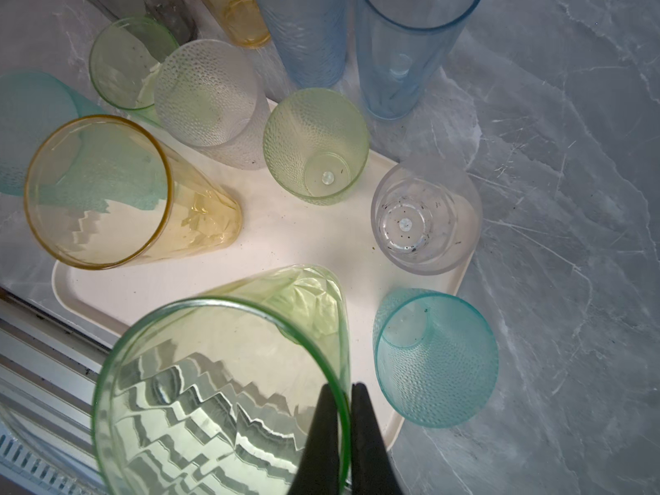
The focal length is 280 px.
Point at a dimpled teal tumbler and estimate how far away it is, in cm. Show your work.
Location: (424, 394)
Endpoints: (374, 358), (497, 358)
Apparent size = 497 - 374 = 123 px
Real size ≈ 7.9 cm
Depth = focal length × real size / apparent size = 280 × 7.9 / 123 = 18.0 cm
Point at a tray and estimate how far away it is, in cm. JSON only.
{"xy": [295, 232], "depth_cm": 29.6}
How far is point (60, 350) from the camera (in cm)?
29.5
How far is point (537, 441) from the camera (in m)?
0.289
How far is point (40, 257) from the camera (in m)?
0.297
